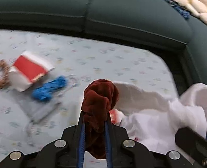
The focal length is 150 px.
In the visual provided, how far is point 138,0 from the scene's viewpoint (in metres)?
0.79

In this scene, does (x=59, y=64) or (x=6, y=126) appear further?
(x=59, y=64)

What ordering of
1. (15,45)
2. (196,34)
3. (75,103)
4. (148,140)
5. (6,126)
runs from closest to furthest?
(148,140)
(6,126)
(75,103)
(15,45)
(196,34)

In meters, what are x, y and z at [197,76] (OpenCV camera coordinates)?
(0.542, -0.034, 0.726)

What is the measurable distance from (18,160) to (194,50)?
0.97 m

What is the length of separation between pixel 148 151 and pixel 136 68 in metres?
0.35

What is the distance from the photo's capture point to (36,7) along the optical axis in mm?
623

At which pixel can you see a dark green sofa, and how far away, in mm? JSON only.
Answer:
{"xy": [69, 0], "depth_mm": 653}

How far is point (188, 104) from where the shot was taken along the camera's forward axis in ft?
1.13

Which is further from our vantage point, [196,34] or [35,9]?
[196,34]

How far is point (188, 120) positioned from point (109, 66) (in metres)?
0.29

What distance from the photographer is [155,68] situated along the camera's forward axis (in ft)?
1.40

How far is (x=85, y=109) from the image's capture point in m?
0.10

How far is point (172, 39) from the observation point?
2.689ft

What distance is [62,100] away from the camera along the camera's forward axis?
0.977ft

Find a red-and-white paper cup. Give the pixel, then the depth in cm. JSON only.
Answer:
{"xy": [29, 71], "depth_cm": 26.7}

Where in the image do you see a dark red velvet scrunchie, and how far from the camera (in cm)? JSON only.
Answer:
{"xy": [100, 101], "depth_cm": 10.6}

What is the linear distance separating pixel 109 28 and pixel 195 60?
0.55 meters

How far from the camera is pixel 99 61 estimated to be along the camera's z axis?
1.247 ft

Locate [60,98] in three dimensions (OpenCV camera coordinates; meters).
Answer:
(-0.089, 0.031, 0.299)

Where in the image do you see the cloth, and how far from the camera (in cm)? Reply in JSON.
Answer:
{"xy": [185, 115], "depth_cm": 10.7}
